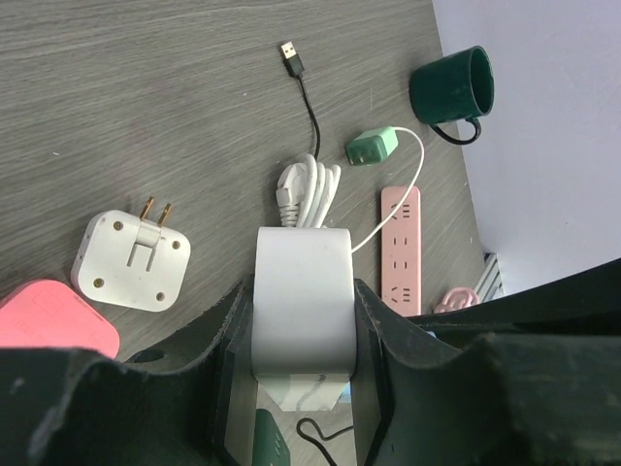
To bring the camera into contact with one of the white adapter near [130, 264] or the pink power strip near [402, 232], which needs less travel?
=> The white adapter
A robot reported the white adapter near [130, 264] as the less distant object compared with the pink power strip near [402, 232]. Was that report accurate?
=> Yes
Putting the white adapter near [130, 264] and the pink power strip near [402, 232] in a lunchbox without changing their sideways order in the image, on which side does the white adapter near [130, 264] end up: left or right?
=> Left
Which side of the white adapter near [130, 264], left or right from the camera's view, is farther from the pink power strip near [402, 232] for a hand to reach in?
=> Left
